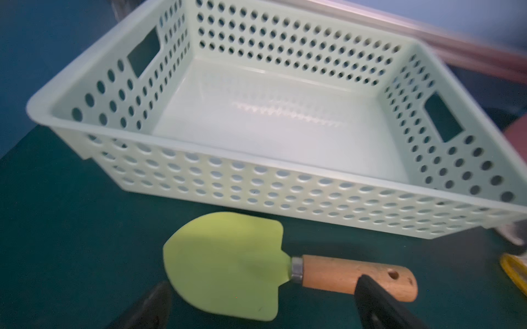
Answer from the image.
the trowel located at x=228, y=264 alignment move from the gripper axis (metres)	0.025 left, then 0.036 down
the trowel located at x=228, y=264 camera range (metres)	0.144
